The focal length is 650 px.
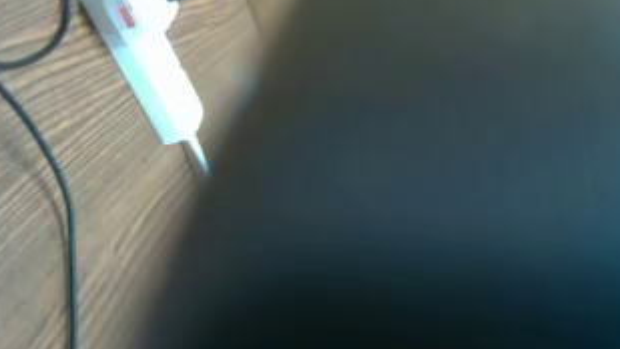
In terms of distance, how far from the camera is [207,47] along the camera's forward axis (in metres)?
0.765

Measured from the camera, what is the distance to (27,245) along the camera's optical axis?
1.472 ft

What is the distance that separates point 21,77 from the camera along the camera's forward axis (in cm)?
48.3

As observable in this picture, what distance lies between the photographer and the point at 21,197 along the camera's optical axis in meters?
0.456

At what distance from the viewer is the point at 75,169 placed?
1.673 feet

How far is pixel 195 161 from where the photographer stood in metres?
0.675

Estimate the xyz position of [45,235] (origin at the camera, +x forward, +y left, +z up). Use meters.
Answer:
(0.465, 0.177, -0.042)

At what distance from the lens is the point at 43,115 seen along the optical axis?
0.494 meters

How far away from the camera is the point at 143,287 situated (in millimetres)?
548

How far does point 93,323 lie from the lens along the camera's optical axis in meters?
0.485

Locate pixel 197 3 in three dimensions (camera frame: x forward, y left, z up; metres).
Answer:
(0.766, 0.124, 0.195)
